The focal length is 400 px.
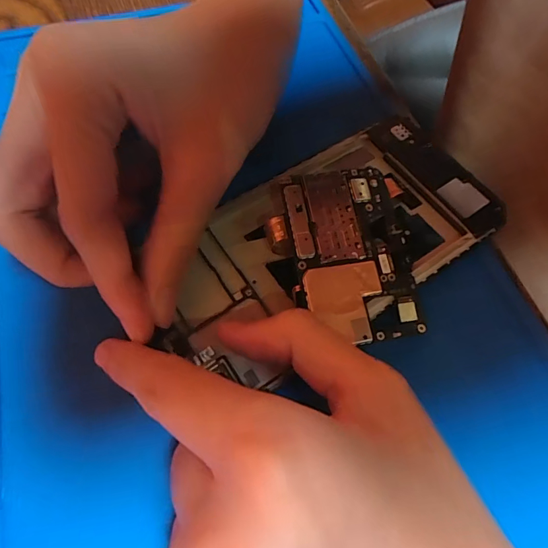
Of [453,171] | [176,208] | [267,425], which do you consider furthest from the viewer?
[453,171]

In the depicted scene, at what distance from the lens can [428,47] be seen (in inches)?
19.86

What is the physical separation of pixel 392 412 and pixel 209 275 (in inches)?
3.02

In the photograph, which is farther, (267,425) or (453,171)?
(453,171)

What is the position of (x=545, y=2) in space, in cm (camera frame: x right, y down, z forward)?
(14.0, -14.1, 20.4)

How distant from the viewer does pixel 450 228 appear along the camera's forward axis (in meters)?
0.164

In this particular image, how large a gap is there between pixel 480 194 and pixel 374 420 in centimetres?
11.1

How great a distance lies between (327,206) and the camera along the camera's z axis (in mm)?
148

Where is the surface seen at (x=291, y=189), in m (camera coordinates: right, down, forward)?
(0.006, -0.032, 0.147)

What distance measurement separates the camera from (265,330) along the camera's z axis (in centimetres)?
12.5

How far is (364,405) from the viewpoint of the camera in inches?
4.20

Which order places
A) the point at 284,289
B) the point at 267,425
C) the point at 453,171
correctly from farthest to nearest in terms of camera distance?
the point at 453,171
the point at 284,289
the point at 267,425

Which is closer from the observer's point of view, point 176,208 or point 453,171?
point 176,208

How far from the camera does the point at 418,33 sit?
0.504 m

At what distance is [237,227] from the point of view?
159 mm

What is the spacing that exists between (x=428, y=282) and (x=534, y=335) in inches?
1.91

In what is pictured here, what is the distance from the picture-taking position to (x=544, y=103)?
0.235 metres

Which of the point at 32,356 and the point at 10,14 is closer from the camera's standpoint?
the point at 32,356

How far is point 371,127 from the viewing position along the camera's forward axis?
0.596ft

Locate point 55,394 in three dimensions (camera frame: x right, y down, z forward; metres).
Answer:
(-0.073, 0.040, 0.133)

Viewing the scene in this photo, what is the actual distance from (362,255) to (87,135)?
0.097 meters

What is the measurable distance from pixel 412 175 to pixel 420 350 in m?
0.075
